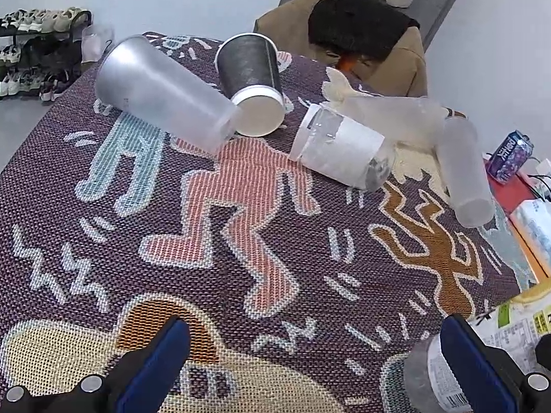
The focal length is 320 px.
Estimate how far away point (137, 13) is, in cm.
118.2
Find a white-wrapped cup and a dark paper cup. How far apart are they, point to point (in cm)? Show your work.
White-wrapped cup: at (345, 152), depth ≈ 31.2 cm
Dark paper cup: at (250, 80), depth ≈ 31.3 cm
Offset across the image ≈ 13.2 cm
Depth offset = 31.3 - 31.2 = 0.1 cm
Straight-line distance = √(offset across the image² + depth offset²) = √(13.2² + 0.1²) = 13.2 cm
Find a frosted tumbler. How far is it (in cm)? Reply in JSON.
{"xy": [166, 93], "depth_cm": 26.3}
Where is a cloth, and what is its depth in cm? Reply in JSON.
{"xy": [262, 260], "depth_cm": 24.7}
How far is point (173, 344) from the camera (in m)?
0.098
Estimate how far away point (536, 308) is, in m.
0.129
